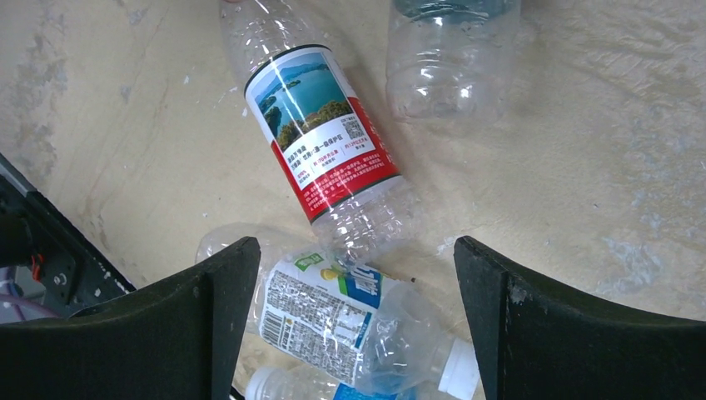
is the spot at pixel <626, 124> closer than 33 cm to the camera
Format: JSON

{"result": true}

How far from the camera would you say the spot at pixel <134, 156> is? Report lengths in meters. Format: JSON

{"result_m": 0.353}

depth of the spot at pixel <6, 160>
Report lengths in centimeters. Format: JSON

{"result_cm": 46.4}

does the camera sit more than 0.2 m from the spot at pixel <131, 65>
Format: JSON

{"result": true}

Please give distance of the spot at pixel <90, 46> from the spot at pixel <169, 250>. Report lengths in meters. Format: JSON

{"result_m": 0.224}

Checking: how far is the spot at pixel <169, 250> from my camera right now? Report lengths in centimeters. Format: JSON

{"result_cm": 34.9}

